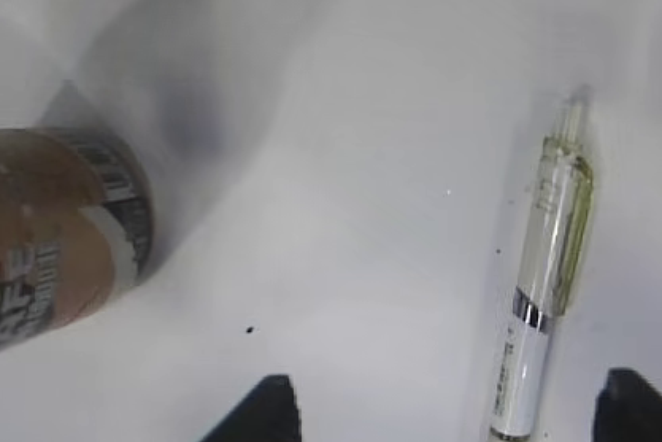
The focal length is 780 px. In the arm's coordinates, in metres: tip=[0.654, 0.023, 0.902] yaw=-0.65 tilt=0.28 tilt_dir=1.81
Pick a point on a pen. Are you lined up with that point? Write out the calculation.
Pen: pixel (538, 334)
Spot straight below the gripper: (514, 229)
Gap right in the image ≈ 0.008 m
Gap up in the image ≈ -0.027 m
Image right, in the arm's axes = (cos(yaw), sin(yaw)) = (cos(-0.65), sin(-0.65)) = (0.796, -0.605)
Image up, in the arm's axes = (-sin(yaw), cos(yaw)) = (0.605, 0.796)
Move = gap right · image right + gap up · image up = 0.008 · (0.796, -0.605) + (-0.027) · (0.605, 0.796) = (-0.010, -0.026) m
Target = tip + move = (0.654, 0.023) + (-0.010, -0.026) = (0.644, -0.003) m
Distance to move = √((-0.010)² + (-0.026)²) = 0.028 m
Lined up (within 0.02 m)? 0.028 ≥ 0.02, so no
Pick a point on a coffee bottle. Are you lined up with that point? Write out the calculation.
Coffee bottle: pixel (32, 261)
Spot straight below the gripper: (514, 229)
Gap right in the image ≈ -0.108 m
Gap up in the image ≈ 0.002 m
Image right, in the arm's axes = (cos(yaw), sin(yaw)) = (cos(-0.65), sin(-0.65)) = (0.796, -0.605)
Image up, in the arm's axes = (-sin(yaw), cos(yaw)) = (0.605, 0.796)
Move = gap right · image right + gap up · image up = -0.108 · (0.796, -0.605) + 0.002 · (0.605, 0.796) = (-0.085, 0.067) m
Target = tip + move = (0.654, 0.023) + (-0.085, 0.067) = (0.569, 0.090) m
Distance to move = √((-0.085)² + 0.067²) = 0.108 m
Lined up (within 0.02 m)? 0.108 ≥ 0.02, so no
